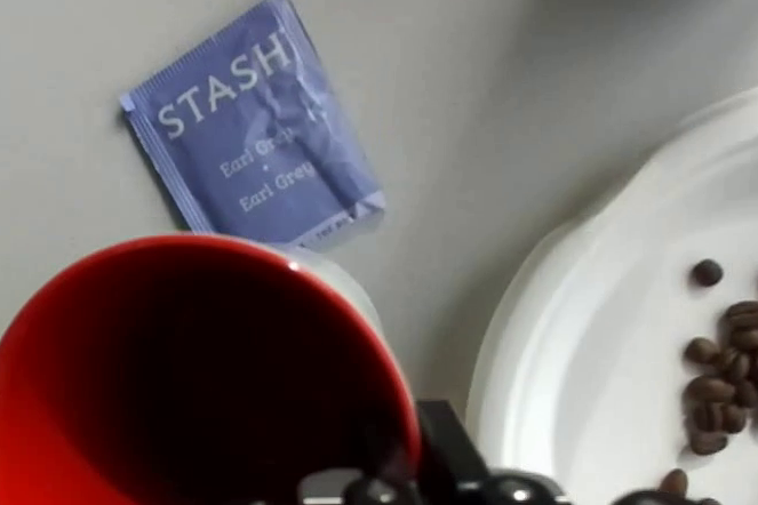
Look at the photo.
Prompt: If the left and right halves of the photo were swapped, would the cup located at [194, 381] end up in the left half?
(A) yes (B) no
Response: B

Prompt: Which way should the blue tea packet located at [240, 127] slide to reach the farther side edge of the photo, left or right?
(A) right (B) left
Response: A

